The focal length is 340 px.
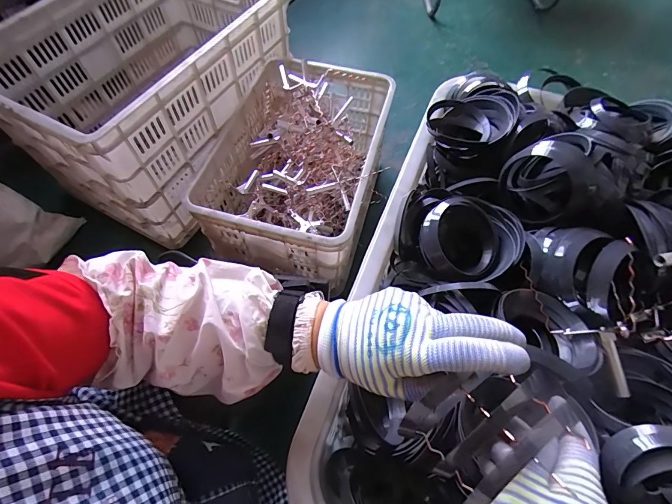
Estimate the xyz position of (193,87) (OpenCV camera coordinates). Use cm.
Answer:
(-30.6, -35.0, 72.3)

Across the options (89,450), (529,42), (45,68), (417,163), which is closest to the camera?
(89,450)

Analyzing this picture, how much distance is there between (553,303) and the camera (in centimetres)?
46.6

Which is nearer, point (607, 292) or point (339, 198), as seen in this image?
point (607, 292)

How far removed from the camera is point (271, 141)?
801 millimetres

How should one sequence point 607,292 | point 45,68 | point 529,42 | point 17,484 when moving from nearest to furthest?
point 17,484 < point 607,292 < point 45,68 < point 529,42

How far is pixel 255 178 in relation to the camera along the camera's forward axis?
80.9cm

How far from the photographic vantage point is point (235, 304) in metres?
0.31

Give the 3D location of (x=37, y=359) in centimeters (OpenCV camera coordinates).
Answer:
(-19.8, 7.2, 22.0)

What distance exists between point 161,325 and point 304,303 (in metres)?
0.12

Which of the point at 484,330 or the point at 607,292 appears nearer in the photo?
the point at 484,330

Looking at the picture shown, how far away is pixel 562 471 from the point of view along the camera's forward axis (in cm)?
24.1

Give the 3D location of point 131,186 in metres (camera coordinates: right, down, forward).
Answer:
(-0.424, -0.135, 0.696)

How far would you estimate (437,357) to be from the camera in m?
0.24

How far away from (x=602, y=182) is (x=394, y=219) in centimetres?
28.1

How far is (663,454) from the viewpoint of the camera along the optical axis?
1.106 ft

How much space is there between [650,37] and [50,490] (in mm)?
2330

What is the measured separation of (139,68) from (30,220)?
0.55 m

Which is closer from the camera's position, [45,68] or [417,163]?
[417,163]

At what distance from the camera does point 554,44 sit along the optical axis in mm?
1393

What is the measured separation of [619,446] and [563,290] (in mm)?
179

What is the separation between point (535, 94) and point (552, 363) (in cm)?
51.3

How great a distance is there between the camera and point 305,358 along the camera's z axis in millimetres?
303
